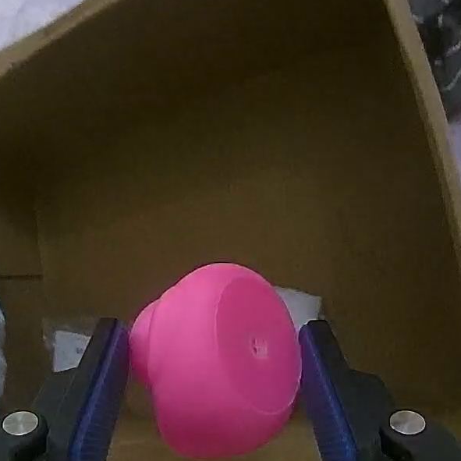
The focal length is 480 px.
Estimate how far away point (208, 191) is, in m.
0.260
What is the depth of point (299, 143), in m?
0.235
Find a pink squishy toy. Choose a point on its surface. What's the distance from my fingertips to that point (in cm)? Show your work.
Where the fingertips would meet: at (219, 343), depth ~ 12.9 cm
Pink squishy toy: at (220, 366), depth ~ 9.3 cm
Ahead = object depth - fingertip depth = 9.3 - 12.9 = -3.6 cm
Right of the fingertips ~ 0.0 cm
Down from the fingertips ~ -0.6 cm
Total distance = sqrt(ahead**2 + right**2 + down**2) = sqrt((-3.6)**2 + 0.0**2 + (-0.6)**2) = 3.6 cm
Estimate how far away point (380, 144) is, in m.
0.214
